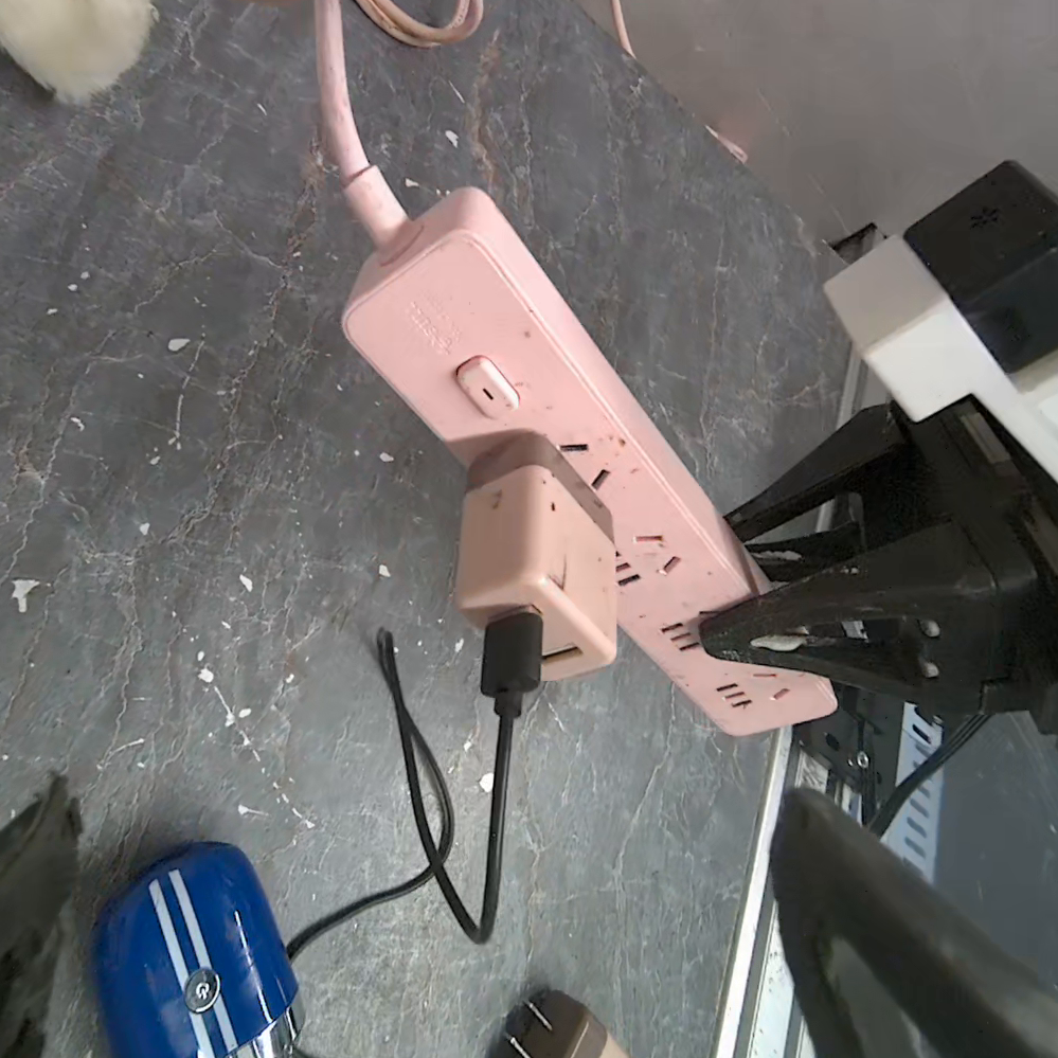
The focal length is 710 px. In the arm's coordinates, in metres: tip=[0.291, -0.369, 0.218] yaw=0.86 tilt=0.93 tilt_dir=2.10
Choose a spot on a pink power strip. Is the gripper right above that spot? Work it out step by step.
Pink power strip: pixel (460, 321)
Spot straight below the gripper: (210, 789)
Offset right in the image ≈ 0.022 m
Offset up in the image ≈ 0.100 m
Image right, in the arm's axes = (cos(yaw), sin(yaw)) = (cos(0.86), sin(0.86)) = (0.652, 0.758)
Image up, in the arm's axes = (-sin(yaw), cos(yaw)) = (-0.758, 0.652)
Move = offset right × image right + offset up × image up = 0.022 × (0.652, 0.758) + 0.100 × (-0.758, 0.652) = (-0.061, 0.082) m
Goal = tip + move = (0.291, -0.369) + (-0.061, 0.082) = (0.230, -0.287) m
Length of the move = √((-0.061)² + 0.082²) = 0.102 m
Lined up (within 0.02 m)? 0.102 ≥ 0.02, so no
